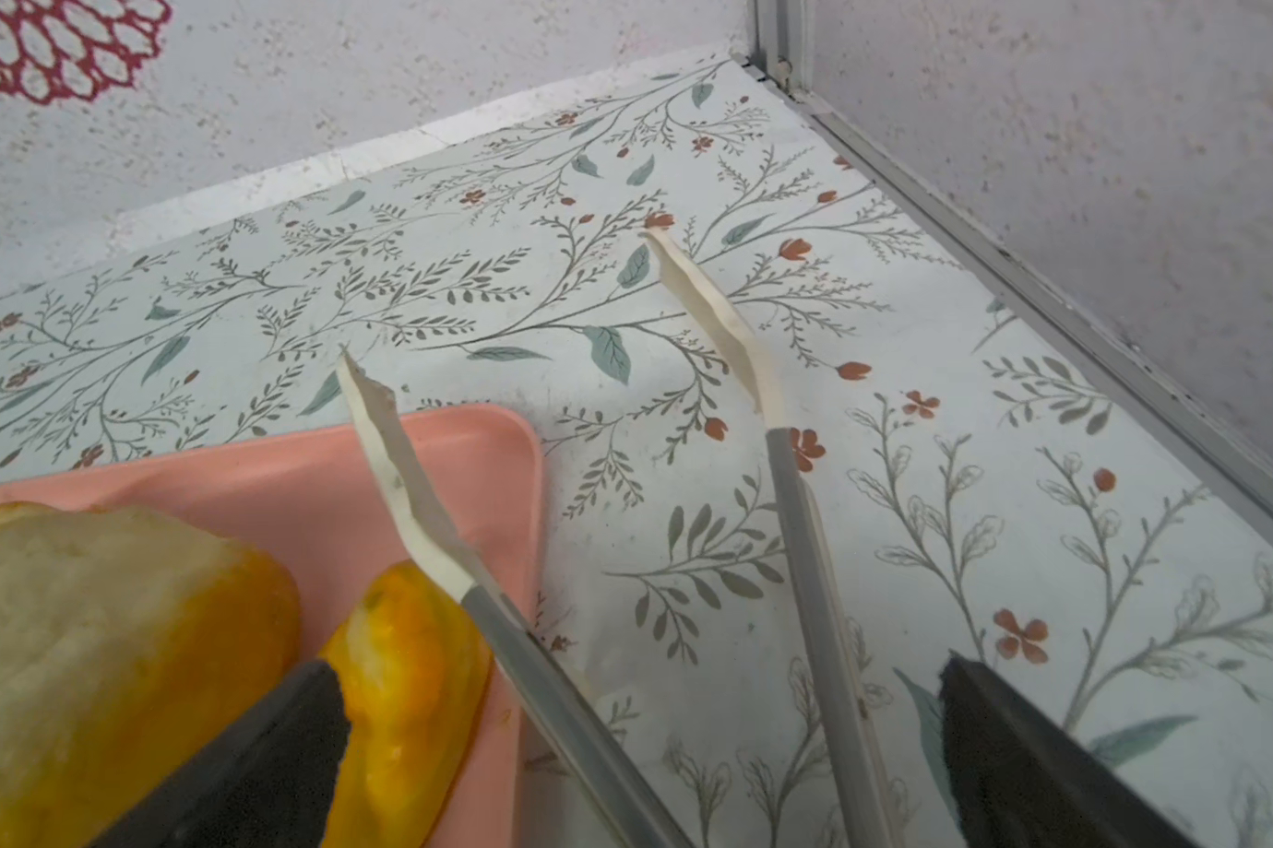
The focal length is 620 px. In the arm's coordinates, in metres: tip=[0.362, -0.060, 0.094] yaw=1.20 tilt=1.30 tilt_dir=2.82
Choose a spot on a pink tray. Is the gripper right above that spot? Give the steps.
Pink tray: pixel (279, 491)
Where the gripper would land: (709, 834)
Offset right in the picture ≈ -0.158 m
Offset up in the picture ≈ 0.109 m
Picture right, in the arm's axes = (cos(yaw), sin(yaw)) = (cos(1.20), sin(1.20)) = (0.362, 0.932)
Picture up, in the arm's axes = (-sin(yaw), cos(yaw)) = (-0.932, 0.362)
Move = offset right × picture right + offset up × picture up = -0.158 × (0.362, 0.932) + 0.109 × (-0.932, 0.362) = (-0.159, -0.108) m
New position = tip + move = (0.362, -0.060) + (-0.159, -0.108) = (0.203, -0.168) m
Distance to move = √((-0.159)² + (-0.108)²) = 0.192 m
Lined up (within 0.02 m)? 0.192 ≥ 0.02, so no
